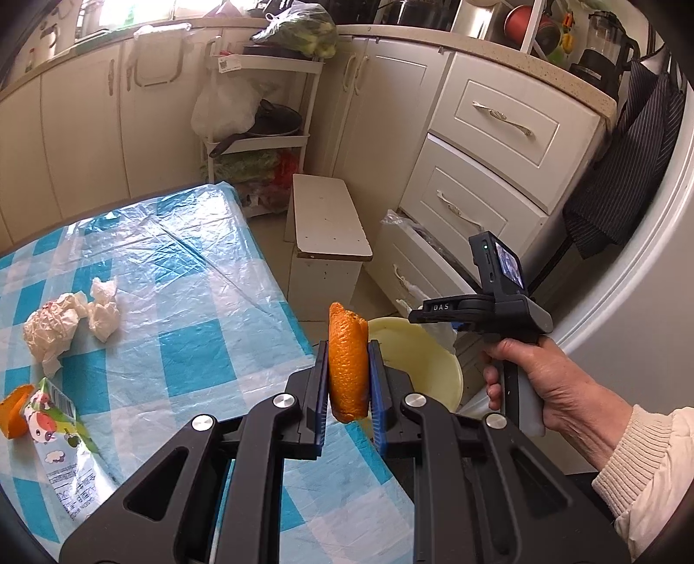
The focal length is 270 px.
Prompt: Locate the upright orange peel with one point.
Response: column 347, row 365

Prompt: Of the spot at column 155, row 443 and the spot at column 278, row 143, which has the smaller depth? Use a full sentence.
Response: Of the two, the spot at column 155, row 443 and the spot at column 278, row 143, the one nearest the camera is the spot at column 155, row 443.

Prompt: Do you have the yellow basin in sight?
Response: Yep

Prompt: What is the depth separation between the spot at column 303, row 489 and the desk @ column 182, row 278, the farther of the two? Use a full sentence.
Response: The distance from the camera to the desk @ column 182, row 278 minus the distance to the spot at column 303, row 489 comes out to 9.0 cm.

